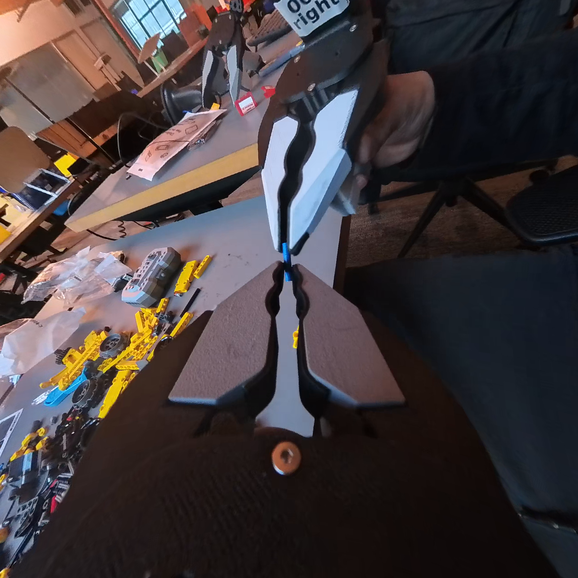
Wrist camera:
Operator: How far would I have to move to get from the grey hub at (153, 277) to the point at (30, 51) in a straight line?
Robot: Approximately 701.1 cm
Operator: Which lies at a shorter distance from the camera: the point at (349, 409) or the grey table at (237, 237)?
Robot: The point at (349, 409)
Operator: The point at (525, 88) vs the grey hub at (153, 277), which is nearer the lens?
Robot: The point at (525, 88)
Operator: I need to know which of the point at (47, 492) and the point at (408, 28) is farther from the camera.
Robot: The point at (408, 28)
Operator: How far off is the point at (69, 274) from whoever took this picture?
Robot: Approximately 50.2 cm
